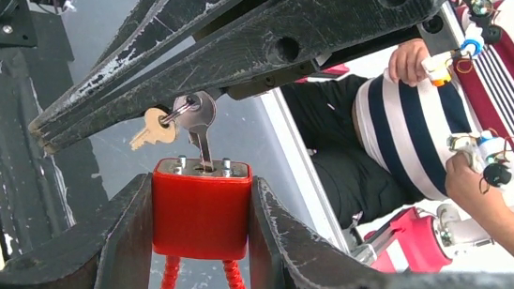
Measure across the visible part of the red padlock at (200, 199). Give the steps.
True size ≈ 2.8 cm
Edges: (198, 258), (202, 167)
Apparent size = √((202 − 198)² + (258 − 167)²) = 91 px
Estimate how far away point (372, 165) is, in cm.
101.4
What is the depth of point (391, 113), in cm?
102.3
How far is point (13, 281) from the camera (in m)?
0.033
